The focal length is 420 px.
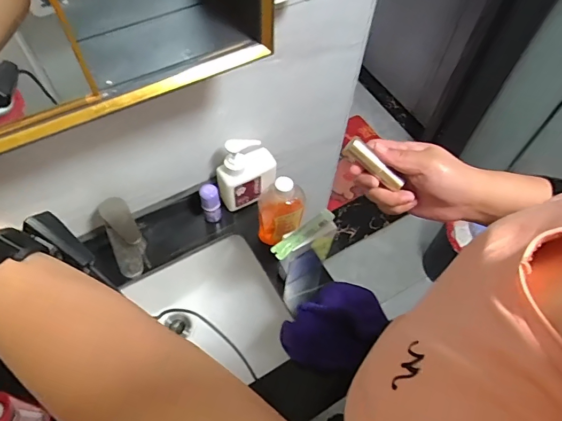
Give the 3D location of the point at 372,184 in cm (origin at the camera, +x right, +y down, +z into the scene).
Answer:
(10.3, -3.0, 47.2)

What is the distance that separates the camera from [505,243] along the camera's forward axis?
1.098 ft

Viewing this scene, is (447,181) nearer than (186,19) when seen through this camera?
Yes

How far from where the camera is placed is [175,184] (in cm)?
82.2

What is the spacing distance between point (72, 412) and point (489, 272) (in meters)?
0.300

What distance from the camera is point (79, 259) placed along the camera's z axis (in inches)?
15.49

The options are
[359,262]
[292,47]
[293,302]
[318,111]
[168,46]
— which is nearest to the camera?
[168,46]

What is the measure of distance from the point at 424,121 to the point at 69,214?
1.910 m

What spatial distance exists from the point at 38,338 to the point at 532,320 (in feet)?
0.995

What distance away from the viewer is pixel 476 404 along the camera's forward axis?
0.207 m

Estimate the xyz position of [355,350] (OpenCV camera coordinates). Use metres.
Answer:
(0.118, 0.223, 0.669)

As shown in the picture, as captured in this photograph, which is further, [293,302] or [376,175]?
[293,302]

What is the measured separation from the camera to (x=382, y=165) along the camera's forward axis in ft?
1.505

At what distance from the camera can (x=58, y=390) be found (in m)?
0.275

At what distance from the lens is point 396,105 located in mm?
2218

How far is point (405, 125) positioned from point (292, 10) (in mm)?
1685

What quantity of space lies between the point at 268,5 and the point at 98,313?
0.355m

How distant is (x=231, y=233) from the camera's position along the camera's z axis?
0.867 m

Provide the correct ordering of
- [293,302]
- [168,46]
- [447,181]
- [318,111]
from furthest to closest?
[318,111], [293,302], [168,46], [447,181]

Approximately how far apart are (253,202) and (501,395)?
690mm

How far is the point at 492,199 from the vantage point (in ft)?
1.460

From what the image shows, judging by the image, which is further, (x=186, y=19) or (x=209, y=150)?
(x=209, y=150)

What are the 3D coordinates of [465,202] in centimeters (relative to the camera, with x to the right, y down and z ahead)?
(19.7, -0.9, 45.1)
